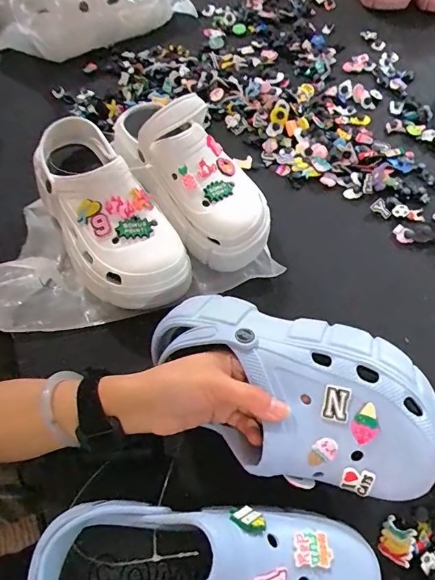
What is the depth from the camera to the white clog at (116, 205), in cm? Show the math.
Edge pixels: (45, 129), (172, 303)
True size parallel to the image plane ~ 23.9 cm
Apparent size = sqrt((172 - 45)**2 + (303 - 129)**2) = 215 px
Focal length ~ 420 px
Depth = focal length * true size / apparent size = 420 * 23.9 / 215 = 46.7 cm
